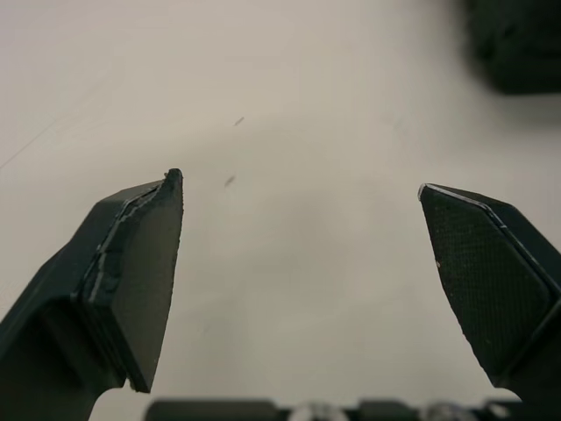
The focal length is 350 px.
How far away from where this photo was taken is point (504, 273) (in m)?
0.07

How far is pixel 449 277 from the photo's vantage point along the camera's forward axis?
8.6 centimetres

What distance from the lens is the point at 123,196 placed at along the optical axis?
7.5 cm

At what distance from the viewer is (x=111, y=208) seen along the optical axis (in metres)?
0.07

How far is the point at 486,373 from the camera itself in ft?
0.23

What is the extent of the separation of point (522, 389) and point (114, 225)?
8.1cm

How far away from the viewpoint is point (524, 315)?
0.197 feet

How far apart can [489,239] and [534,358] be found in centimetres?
2.2

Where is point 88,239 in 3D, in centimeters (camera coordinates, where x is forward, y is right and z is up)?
(6.1, -3.4, -0.5)

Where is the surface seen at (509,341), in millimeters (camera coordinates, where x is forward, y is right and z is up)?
(64, 43, -25)

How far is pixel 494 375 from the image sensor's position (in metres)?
0.07

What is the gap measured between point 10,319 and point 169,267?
0.116 ft

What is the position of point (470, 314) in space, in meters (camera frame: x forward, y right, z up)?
(0.077, 0.042, -0.023)

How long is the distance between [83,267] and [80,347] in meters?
0.01

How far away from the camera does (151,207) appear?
72 millimetres

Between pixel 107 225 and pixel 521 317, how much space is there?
77mm

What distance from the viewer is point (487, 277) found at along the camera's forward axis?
0.07 m

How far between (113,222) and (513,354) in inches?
3.10
